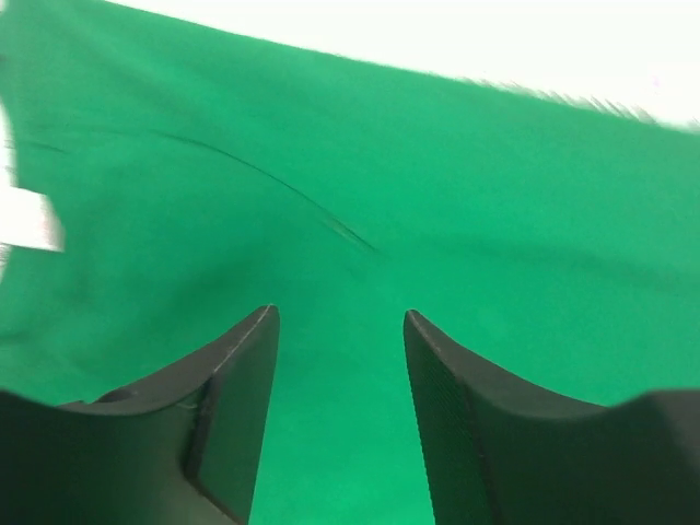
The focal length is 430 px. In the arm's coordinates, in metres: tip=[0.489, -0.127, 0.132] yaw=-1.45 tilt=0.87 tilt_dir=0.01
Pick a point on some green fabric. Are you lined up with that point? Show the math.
Green fabric: pixel (224, 174)
Going straight down, the gripper lands at: (316, 293)
Error right in the picture ≈ -0.053 m
Error up in the picture ≈ 0.069 m
Picture right, in the arm's axes = (cos(yaw), sin(yaw)) = (cos(-1.45), sin(-1.45)) = (0.121, -0.993)
Picture up, in the arm's axes = (-sin(yaw), cos(yaw)) = (0.993, 0.121)
Move = error right × picture right + error up × picture up = -0.053 × (0.121, -0.993) + 0.069 × (0.993, 0.121) = (0.062, 0.061) m
Goal = tip + move = (0.489, -0.127) + (0.062, 0.061) = (0.551, -0.066) m
Length of the move = √(0.062² + 0.061²) = 0.087 m
Lined up (within 0.02 m)? 0.087 ≥ 0.02, so no
